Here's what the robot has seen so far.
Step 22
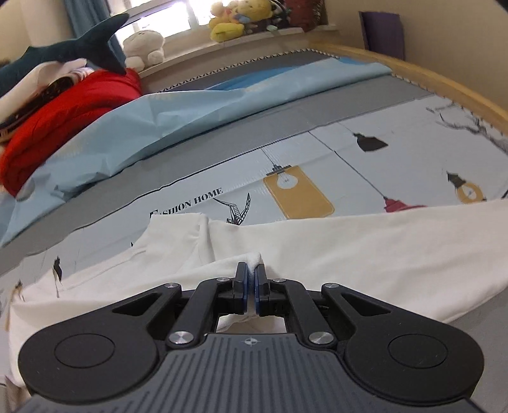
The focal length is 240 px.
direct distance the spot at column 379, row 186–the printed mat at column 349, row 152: 8.6 centimetres
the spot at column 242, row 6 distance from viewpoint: 81.8 centimetres
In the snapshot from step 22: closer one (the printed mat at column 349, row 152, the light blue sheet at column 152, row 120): the printed mat
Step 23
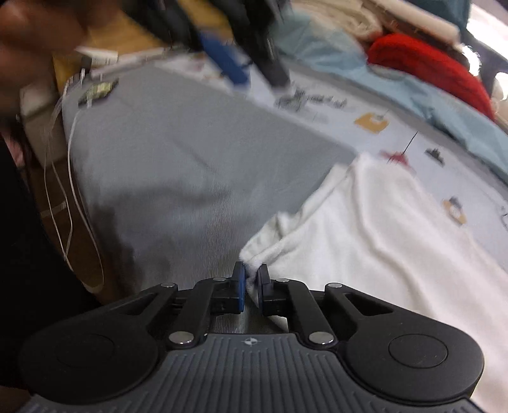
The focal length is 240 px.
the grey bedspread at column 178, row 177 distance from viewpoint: 26.6 centimetres
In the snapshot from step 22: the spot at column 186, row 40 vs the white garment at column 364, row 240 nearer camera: the white garment at column 364, row 240
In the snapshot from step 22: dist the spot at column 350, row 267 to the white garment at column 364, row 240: 3.5 centimetres
